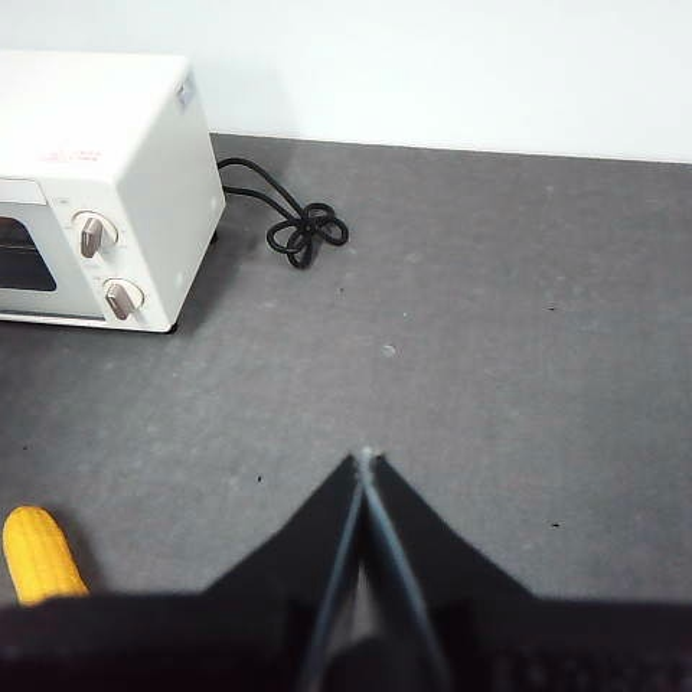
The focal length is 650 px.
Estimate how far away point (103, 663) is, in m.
0.052
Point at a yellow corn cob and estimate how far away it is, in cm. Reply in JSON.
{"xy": [42, 554], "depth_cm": 47.8}
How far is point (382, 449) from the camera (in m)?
0.574
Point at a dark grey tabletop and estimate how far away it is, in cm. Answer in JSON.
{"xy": [544, 375], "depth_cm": 62.5}
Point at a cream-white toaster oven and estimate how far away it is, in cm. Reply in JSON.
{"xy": [54, 188], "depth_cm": 50.9}
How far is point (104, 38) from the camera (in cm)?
82.7
